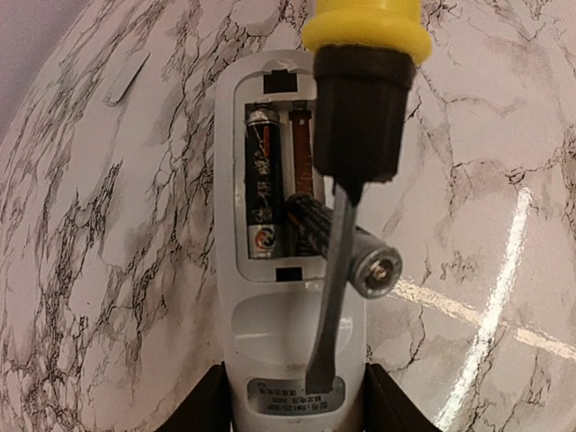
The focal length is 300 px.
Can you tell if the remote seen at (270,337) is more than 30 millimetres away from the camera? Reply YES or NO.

YES

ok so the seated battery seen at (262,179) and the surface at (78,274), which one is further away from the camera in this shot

the surface at (78,274)

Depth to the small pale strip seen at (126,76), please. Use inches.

8.8 inches

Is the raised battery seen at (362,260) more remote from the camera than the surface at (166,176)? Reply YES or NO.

NO

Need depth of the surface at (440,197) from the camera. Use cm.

14.3 centimetres

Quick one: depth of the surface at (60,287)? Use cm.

19.8 centimetres

